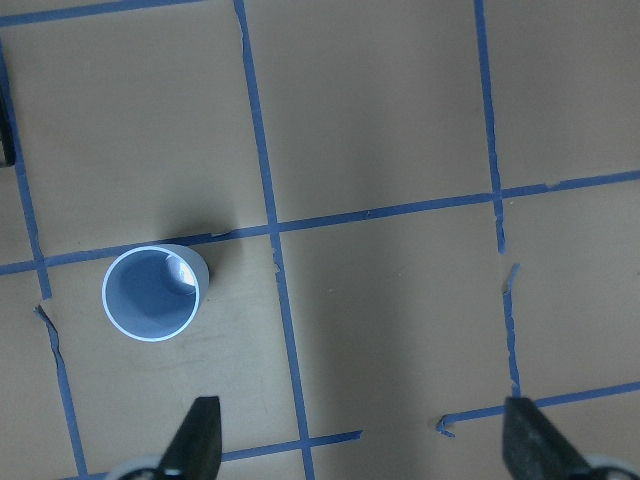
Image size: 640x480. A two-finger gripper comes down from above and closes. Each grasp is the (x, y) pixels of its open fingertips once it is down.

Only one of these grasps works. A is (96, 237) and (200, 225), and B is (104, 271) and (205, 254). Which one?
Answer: B

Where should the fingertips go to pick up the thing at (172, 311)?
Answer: [[129, 245], [189, 328]]

